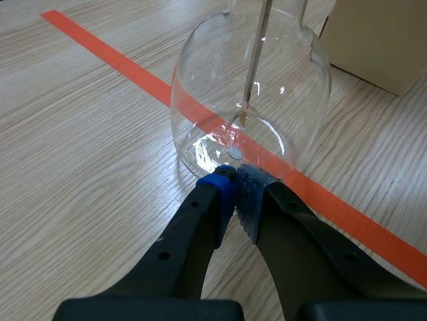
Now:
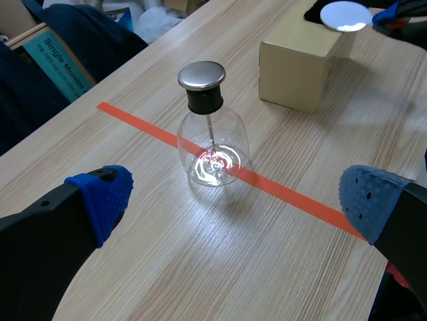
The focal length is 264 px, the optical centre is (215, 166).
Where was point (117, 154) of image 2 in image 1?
[53, 93]
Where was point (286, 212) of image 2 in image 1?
hidden
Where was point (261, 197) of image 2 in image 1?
hidden
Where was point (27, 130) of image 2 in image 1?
out of view
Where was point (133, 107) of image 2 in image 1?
[102, 27]
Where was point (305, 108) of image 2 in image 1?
[394, 85]
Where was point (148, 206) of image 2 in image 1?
[84, 204]
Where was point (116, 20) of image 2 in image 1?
out of view
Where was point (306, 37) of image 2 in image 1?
out of view
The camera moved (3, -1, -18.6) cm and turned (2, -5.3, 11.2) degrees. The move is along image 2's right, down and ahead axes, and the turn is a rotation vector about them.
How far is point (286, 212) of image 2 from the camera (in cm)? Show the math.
Match in image 1: hidden, so can't triangulate
Estimated depth ≈ 32.7 cm
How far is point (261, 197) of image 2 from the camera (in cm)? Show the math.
Match in image 1: hidden, so can't triangulate
Estimated depth ≈ 34.5 cm
